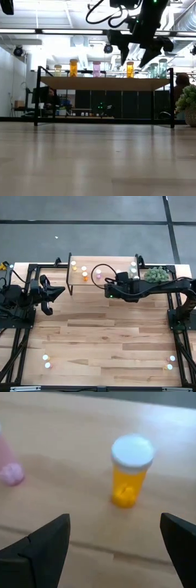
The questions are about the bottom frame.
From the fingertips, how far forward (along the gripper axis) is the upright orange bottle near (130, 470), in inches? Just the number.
0.2
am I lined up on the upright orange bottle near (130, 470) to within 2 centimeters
nope
